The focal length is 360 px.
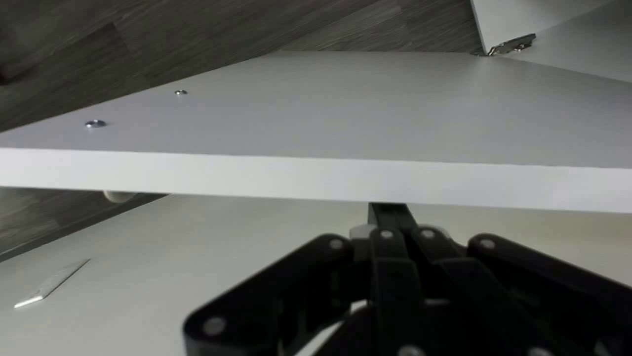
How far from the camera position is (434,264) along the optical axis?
0.107m

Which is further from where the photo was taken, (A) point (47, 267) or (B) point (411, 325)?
(A) point (47, 267)

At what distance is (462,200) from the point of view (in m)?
0.150

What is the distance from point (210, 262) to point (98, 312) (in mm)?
158

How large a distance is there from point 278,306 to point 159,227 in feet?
2.513

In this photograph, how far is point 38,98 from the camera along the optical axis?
102.0 cm

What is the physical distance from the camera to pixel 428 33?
3.007ft

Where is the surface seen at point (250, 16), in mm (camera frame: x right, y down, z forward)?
(-171, -406, 903)

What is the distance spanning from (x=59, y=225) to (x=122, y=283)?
2.707 feet

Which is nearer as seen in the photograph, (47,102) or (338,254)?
(338,254)

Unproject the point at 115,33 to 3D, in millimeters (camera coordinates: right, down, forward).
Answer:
(-526, -378, 939)

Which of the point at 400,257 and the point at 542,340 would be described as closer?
the point at 542,340

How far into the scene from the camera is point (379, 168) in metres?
0.149

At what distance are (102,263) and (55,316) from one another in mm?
167

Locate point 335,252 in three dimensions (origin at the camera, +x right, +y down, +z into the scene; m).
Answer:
(0.005, 0.023, 0.116)

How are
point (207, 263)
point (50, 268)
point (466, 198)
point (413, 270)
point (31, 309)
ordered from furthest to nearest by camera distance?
1. point (50, 268)
2. point (31, 309)
3. point (207, 263)
4. point (466, 198)
5. point (413, 270)

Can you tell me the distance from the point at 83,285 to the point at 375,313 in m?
0.685

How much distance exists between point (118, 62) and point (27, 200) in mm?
567

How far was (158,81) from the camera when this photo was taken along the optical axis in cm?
97.8

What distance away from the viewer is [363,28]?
908 mm

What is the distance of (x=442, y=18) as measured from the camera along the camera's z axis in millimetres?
906

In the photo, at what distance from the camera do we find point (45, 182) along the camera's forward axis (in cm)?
15.8

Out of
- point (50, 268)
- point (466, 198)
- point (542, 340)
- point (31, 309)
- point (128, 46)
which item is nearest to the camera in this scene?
point (542, 340)
